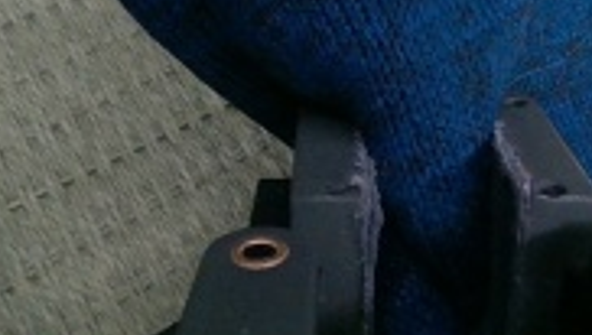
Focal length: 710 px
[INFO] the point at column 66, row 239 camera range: 29.4cm
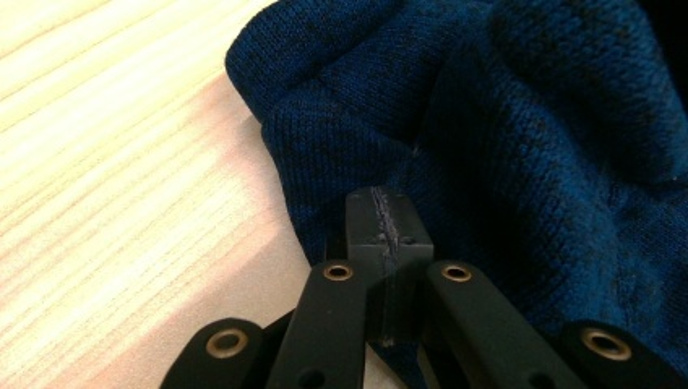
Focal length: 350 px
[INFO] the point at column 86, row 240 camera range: 10.7cm
